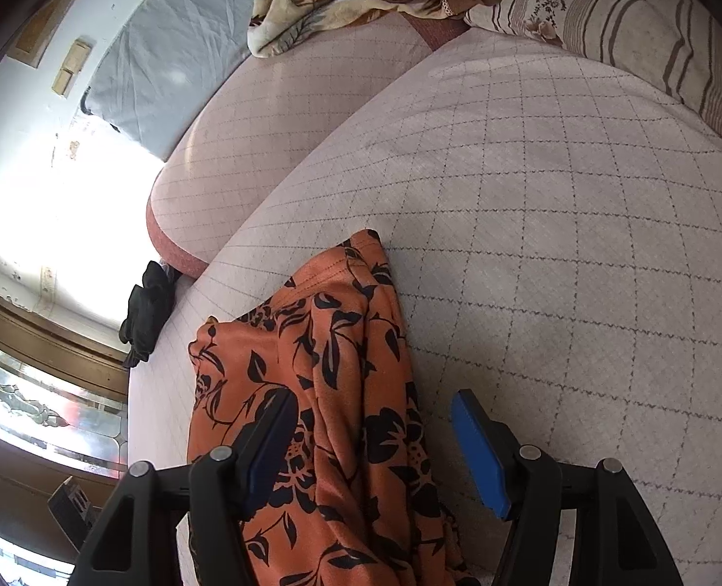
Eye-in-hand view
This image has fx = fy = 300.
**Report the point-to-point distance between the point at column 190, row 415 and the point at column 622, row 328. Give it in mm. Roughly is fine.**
484 mm

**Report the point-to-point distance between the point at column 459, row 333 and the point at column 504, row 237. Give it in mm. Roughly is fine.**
66 mm

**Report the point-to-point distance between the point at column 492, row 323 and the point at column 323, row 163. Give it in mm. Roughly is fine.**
326 mm

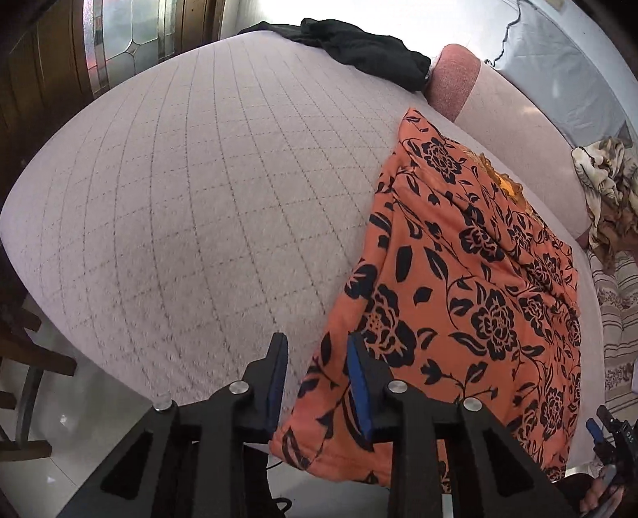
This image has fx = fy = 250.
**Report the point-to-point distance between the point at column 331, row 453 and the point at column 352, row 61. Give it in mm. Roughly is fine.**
655 mm

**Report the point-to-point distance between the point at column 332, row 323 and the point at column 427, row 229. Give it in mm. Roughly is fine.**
138 mm

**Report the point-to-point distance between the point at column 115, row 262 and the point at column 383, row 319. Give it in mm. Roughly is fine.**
186 mm

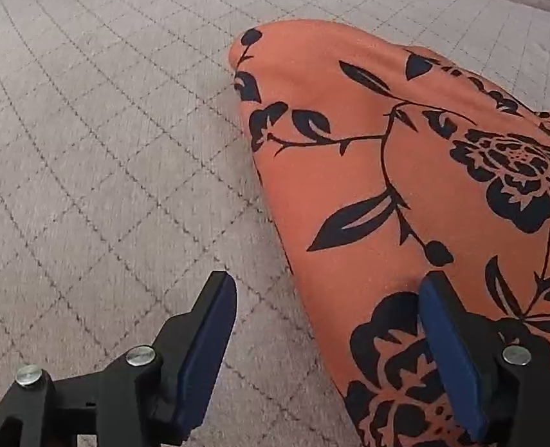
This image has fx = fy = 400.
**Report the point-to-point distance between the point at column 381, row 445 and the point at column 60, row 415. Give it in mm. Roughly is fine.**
93 mm

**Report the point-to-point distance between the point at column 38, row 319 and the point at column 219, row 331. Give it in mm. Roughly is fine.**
104 mm

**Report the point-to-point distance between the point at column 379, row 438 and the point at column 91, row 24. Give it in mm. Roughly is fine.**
340 mm

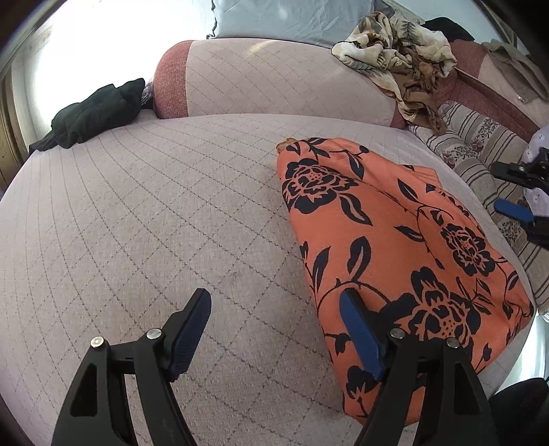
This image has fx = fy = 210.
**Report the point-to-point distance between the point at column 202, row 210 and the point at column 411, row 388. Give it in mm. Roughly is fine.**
218 mm

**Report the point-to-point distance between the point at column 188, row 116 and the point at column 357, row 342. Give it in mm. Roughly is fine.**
548 mm

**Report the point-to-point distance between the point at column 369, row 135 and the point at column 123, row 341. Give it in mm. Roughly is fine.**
563 mm

